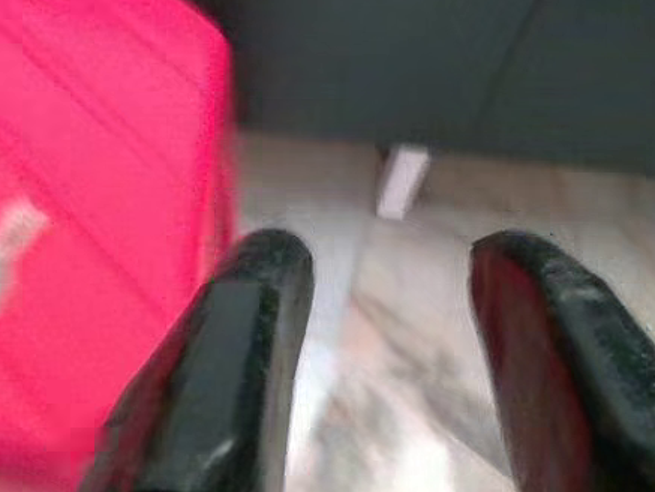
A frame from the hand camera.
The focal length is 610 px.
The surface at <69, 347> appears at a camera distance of 22 centimeters.
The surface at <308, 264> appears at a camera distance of 9 centimeters.
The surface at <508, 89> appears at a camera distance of 53 centimeters.
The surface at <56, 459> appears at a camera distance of 20 centimeters.
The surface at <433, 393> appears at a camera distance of 74 centimeters.
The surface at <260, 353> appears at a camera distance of 6 centimeters.
